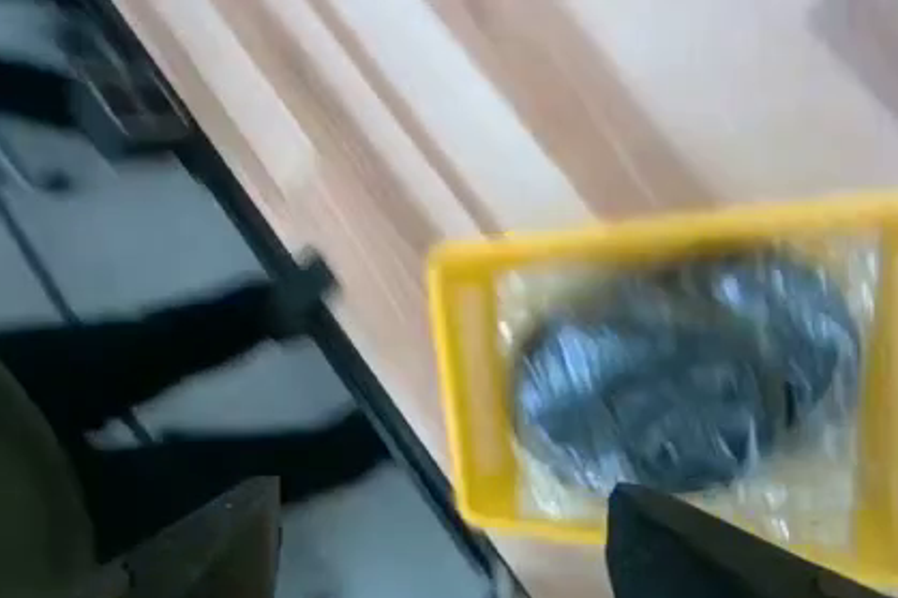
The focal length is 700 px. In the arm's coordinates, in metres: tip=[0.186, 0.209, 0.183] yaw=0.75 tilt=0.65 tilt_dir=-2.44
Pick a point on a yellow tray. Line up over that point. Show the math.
Yellow tray: at (884, 560)
Going straight down, the gripper lands at: (698, 324)
Offset right in the picture: about 0.063 m
Offset up in the picture: about -0.061 m
Picture right, in the arm's axes = (cos(yaw), sin(yaw)) = (cos(0.75), sin(0.75)) = (0.732, 0.682)
Picture up, in the arm's axes = (-sin(yaw), cos(yaw)) = (-0.682, 0.732)
Move = offset right * picture right + offset up * picture up = 0.063 * (0.732, 0.682) + (-0.061) * (-0.682, 0.732) = (0.088, -0.002) m
Target = tip + move = (0.186, 0.209) + (0.088, -0.002) = (0.274, 0.207) m
Distance to move = sqrt(0.088^2 + (-0.002)^2) = 0.088 m
Already lined up (within 0.02 m)? 0.088 >= 0.02, so no
